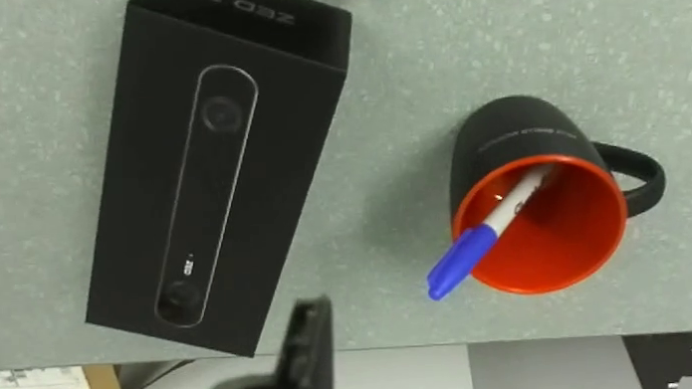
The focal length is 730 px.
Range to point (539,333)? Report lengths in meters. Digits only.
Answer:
0.537
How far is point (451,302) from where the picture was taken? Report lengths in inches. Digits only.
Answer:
20.6
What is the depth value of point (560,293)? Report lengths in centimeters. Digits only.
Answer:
51.2
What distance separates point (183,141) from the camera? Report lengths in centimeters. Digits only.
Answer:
36.6
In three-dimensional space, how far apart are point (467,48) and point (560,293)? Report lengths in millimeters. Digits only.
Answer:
200
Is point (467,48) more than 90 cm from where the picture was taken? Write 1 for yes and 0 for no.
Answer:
0
